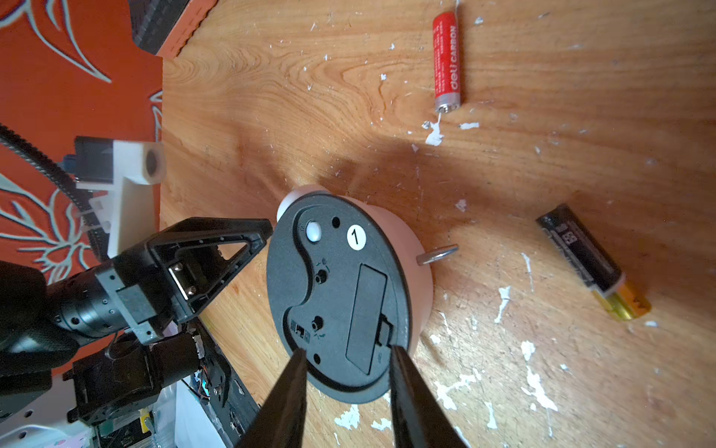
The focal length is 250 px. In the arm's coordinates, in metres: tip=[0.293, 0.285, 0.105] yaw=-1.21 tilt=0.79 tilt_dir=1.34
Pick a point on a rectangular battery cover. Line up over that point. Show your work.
Rectangular battery cover: at (366, 314)
Where the gripper would land: (400, 326)
Gap right in the image ≈ -0.021 m
Gap up in the image ≈ -0.001 m
Image right, in the arm's axes = (cos(yaw), sin(yaw)) = (cos(-1.21), sin(-1.21)) = (0.353, -0.936)
Image up, in the arm's axes = (-sin(yaw), cos(yaw)) = (0.936, 0.353)
Move = gap right × image right + gap up × image up = -0.021 × (0.353, -0.936) + (-0.001) × (0.936, 0.353) = (-0.008, 0.019) m
New position = tip + move = (0.293, 0.285) + (-0.008, 0.019) = (0.285, 0.304) m
Distance to move = √((-0.008)² + 0.019²) = 0.021 m
Lined up to begin with (within 0.02 m)? 0.021 ≥ 0.02, so no
